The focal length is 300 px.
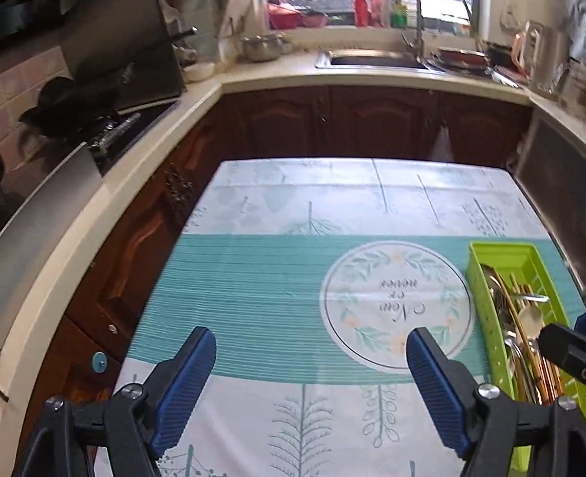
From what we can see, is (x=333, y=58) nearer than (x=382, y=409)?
No

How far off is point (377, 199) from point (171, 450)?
48.5cm

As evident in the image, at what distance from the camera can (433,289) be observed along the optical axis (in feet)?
1.187

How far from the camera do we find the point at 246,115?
3.059 feet

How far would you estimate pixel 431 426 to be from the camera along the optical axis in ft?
0.780

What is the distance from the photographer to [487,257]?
1.176ft

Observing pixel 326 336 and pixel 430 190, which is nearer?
pixel 326 336

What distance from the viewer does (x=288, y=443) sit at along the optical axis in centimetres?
24.7

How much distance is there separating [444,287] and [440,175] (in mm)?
292

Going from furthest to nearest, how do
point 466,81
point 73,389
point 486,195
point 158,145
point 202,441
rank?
point 466,81, point 158,145, point 486,195, point 73,389, point 202,441

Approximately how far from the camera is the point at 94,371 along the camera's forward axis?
1.226 feet

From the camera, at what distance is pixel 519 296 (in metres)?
0.302

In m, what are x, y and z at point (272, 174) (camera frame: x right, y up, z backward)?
(-0.042, 0.128, -0.596)

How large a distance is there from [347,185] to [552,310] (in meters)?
0.407

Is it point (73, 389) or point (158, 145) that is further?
point (158, 145)

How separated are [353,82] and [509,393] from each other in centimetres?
87.9

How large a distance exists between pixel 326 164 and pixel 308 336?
15.07 inches

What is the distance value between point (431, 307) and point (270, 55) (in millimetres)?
1098

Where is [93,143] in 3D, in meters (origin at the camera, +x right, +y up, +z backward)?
(-0.495, 0.236, -0.597)

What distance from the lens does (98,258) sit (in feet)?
1.345

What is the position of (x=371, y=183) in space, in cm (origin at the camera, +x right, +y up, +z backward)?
(14.6, 10.4, -54.5)

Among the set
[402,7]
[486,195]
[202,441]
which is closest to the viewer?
[202,441]

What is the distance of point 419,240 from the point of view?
0.428 meters
